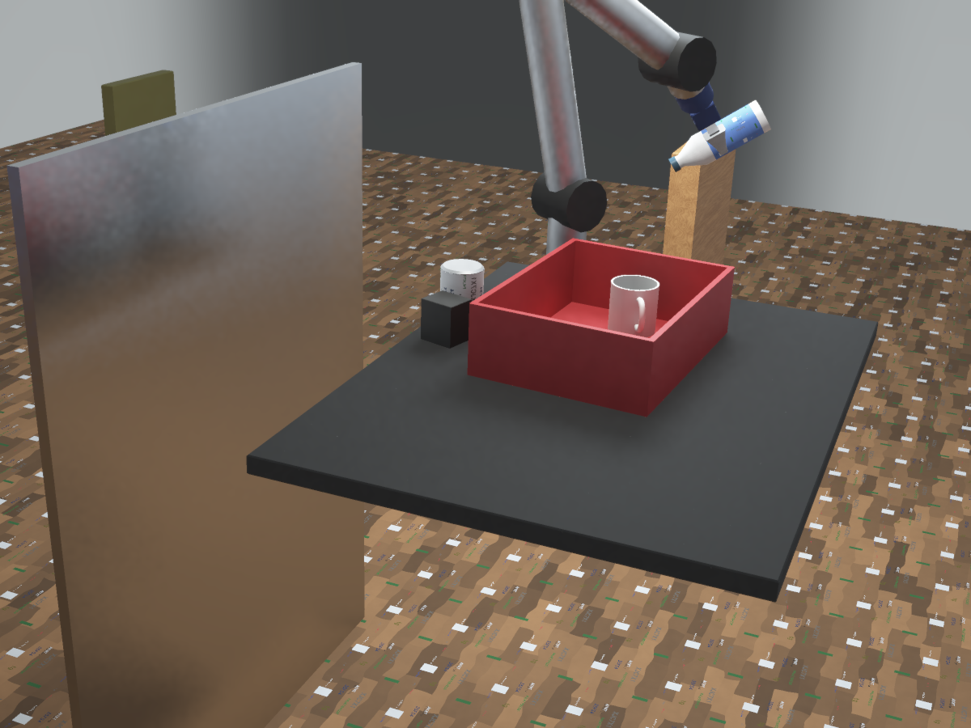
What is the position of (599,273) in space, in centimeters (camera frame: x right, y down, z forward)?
(20.3, -16.3, 225.9)

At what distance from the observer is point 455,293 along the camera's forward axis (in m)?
2.123

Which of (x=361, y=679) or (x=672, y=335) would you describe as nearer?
(x=672, y=335)

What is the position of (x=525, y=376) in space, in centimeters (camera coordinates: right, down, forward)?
(6.1, 1.9, 193.8)

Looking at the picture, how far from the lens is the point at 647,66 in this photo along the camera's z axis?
229.5cm

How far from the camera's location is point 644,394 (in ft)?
6.080

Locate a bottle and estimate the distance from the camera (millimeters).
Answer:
(735, 137), 2481 millimeters

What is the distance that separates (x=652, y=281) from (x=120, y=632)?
42.11 inches

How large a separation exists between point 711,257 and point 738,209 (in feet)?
9.459

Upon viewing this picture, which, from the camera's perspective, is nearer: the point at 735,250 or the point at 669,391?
the point at 669,391

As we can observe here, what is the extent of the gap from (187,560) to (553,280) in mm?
815

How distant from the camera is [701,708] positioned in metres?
2.733

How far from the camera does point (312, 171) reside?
240.1 cm

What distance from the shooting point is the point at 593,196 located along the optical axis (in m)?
2.300

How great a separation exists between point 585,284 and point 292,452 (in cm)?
76.0

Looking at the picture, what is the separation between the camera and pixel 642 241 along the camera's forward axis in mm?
5875

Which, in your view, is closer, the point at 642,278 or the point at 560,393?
the point at 560,393

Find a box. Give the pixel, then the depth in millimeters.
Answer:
(445, 319), 2071 millimeters

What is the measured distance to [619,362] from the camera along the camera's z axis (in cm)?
185.5
